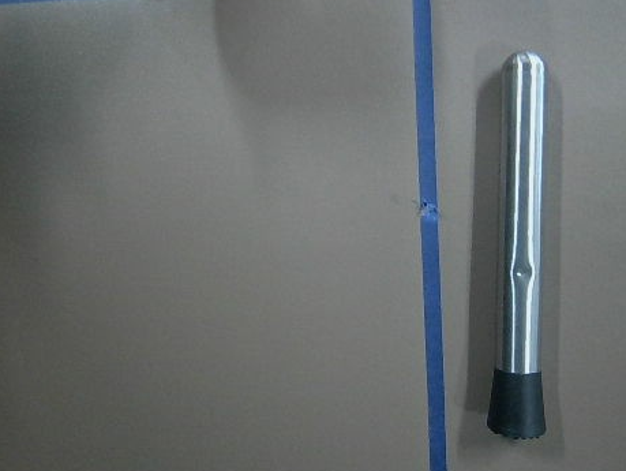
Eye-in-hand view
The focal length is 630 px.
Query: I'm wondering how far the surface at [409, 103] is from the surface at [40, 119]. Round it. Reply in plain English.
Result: That's roughly 21 cm.
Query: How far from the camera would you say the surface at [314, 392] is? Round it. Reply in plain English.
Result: The camera is 37 cm from the surface at [314, 392].
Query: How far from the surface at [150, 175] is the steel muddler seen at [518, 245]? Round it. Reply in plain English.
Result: Estimated: 21 cm.
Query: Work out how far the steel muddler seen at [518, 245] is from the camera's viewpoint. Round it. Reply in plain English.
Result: 34 cm or so.
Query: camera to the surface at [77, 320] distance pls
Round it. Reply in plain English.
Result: Its depth is about 38 cm.
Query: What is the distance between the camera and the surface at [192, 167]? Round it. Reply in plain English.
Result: It's 37 cm away.
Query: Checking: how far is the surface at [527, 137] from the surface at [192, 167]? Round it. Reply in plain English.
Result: 19 cm
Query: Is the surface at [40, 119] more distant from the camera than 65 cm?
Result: No.
